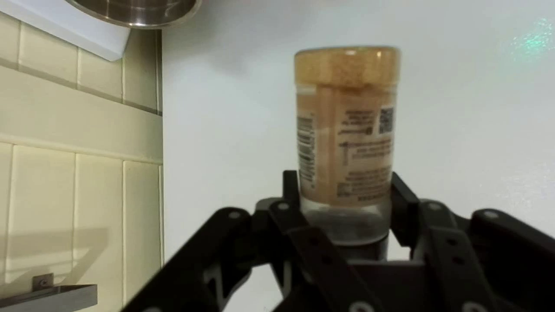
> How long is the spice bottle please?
8.0 cm or so.
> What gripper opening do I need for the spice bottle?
That'd be about 3.9 cm.
